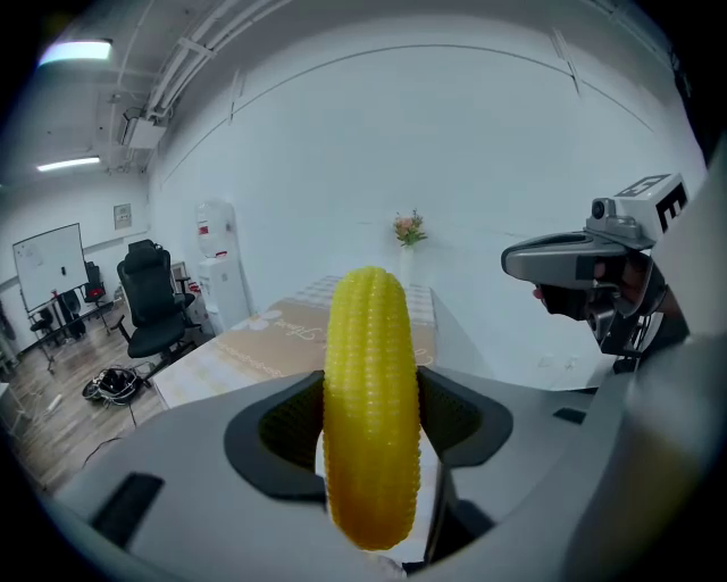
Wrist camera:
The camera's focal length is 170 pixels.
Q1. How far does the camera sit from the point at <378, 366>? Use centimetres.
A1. About 8.8 cm.

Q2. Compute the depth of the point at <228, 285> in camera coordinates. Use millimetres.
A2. About 1214 mm.

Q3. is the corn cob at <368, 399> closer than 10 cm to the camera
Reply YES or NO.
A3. YES.

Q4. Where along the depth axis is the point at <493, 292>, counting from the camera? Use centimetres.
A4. About 74.1 cm.

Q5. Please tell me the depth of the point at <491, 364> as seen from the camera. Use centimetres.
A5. About 84.4 cm.

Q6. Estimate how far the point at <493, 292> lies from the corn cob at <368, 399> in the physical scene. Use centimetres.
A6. About 93.0 cm.

